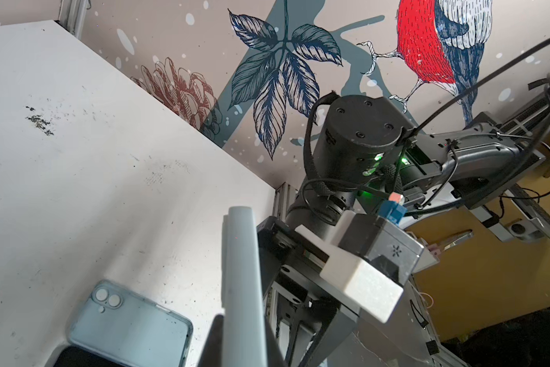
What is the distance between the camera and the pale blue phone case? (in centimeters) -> about 34.3 cm
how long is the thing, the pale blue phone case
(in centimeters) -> about 14.9 cm
